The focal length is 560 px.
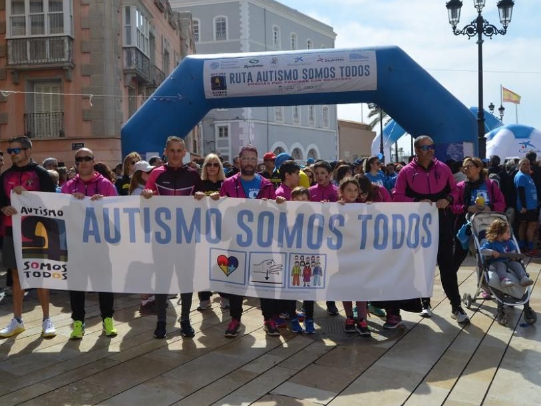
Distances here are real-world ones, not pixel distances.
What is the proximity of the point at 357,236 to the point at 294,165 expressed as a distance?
0.99 m

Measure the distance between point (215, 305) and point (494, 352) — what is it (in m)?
3.29

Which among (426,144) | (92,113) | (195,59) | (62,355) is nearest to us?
(62,355)

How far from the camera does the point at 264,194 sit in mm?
5763

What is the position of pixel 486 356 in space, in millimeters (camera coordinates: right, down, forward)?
(1882, 1336, 4970)

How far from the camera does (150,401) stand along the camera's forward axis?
13.0 ft

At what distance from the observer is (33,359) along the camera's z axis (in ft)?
15.8

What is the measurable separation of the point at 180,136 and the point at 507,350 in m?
9.57

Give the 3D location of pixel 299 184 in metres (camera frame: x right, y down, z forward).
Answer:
(0.40, -0.26, 7.86)

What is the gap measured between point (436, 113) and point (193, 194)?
8287 mm

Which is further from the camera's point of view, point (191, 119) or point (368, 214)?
point (191, 119)

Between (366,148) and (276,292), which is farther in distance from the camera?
(366,148)

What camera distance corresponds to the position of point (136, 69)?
2280 centimetres

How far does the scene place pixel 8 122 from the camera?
2130 centimetres

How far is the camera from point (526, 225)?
10823 millimetres

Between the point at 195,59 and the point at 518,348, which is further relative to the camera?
the point at 195,59

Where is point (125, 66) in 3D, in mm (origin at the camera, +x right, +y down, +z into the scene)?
(-5960, -5592, 22706)

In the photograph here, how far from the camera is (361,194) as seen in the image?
19.0ft

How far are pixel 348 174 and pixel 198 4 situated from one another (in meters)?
41.3

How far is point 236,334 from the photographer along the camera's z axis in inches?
219

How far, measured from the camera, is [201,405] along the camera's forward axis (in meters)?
3.90

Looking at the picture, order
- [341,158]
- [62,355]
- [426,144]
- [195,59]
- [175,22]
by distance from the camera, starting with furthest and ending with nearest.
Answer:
[341,158], [175,22], [195,59], [426,144], [62,355]

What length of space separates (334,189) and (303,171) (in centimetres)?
218
